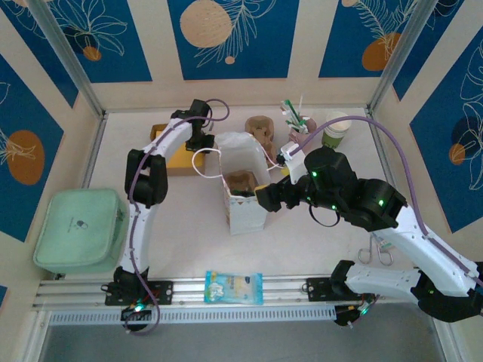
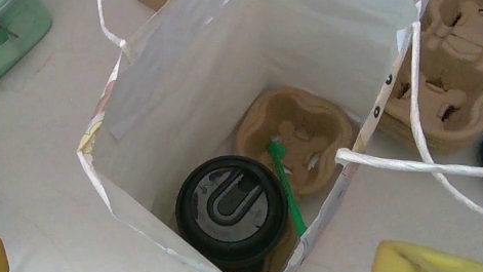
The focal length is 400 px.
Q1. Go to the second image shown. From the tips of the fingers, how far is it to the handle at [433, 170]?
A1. 10.3 centimeters.

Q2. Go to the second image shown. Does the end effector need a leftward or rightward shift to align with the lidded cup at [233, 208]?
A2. Right.

